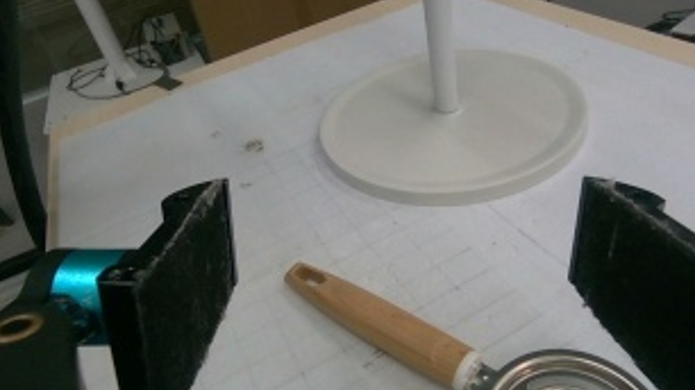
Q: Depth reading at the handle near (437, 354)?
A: 220 mm
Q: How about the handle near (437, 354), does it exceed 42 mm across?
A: No
